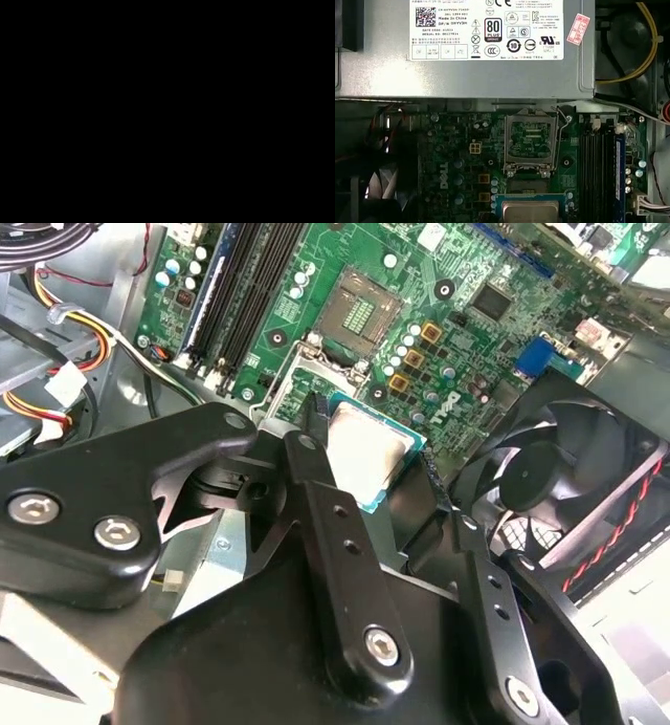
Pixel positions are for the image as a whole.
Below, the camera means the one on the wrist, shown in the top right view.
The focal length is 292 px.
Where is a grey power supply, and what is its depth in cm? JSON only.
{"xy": [478, 19], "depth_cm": 14.6}
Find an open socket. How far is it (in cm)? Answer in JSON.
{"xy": [530, 139], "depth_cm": 28.8}
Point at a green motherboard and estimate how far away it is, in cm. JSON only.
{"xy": [455, 159], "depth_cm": 28.5}
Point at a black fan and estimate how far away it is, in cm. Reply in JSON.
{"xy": [375, 203], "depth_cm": 18.5}
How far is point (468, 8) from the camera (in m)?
0.146
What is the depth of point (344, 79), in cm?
14.6
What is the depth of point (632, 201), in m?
0.268
